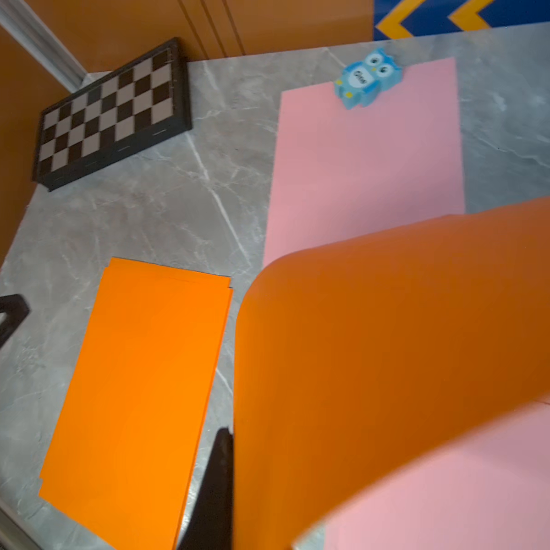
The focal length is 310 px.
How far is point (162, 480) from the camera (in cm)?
35.5
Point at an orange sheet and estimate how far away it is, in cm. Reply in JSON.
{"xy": [119, 461], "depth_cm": 38.1}
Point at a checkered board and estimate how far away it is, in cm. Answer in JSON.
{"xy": [131, 109], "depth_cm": 51.3}
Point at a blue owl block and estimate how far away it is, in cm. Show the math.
Location: (373, 75)
Edge pixels: (354, 62), (377, 94)
Apparent span = √((377 − 354)² + (94 − 62)²) = 39 px
True span ≈ 5.2 cm
Distance = focal length × true span ÷ apparent span = 310 × 5.2 ÷ 39 = 41.3 cm
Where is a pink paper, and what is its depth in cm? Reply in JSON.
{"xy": [367, 167], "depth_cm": 37.3}
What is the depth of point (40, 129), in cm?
60.2
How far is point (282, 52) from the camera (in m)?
0.477
